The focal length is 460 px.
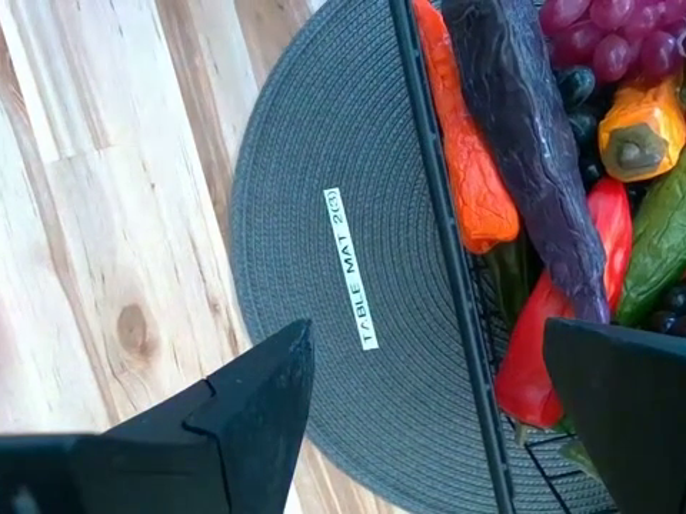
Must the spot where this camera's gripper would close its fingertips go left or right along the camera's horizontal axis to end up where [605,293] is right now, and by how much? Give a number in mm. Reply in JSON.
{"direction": "right", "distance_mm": 90}

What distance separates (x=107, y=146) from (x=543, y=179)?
242 mm

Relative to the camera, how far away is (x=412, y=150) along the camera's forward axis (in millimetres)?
274

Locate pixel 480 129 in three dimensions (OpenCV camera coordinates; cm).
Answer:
(6.3, -5.9, 20.7)

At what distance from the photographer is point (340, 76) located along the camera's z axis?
275 mm

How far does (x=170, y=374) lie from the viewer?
283mm

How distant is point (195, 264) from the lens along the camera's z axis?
0.28 meters

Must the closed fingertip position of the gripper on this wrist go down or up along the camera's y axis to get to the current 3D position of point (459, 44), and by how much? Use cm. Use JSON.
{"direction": "up", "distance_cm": 11.2}

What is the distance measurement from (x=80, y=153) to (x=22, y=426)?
16.3cm

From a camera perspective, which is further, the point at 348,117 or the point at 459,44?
the point at 348,117

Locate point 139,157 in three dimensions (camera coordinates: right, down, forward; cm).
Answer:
(-11.8, -5.8, 28.2)

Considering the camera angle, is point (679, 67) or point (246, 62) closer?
point (679, 67)

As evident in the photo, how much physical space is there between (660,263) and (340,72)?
20.1 cm

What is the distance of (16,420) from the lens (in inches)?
11.26

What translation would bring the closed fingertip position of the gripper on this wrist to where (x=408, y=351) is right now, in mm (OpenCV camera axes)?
(19, 38, 169)

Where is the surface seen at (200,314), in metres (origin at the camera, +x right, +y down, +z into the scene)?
(-0.083, 0.034, 0.282)

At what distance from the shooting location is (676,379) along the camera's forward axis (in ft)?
0.21

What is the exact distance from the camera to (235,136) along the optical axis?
27.9cm

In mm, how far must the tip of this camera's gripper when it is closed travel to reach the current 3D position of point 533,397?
131

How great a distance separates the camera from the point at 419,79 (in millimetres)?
149

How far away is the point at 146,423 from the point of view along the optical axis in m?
0.06

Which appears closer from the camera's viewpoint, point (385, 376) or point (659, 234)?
point (659, 234)

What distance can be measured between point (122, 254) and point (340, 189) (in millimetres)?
134

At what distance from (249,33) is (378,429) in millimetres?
248

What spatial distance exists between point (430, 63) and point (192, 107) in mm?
142
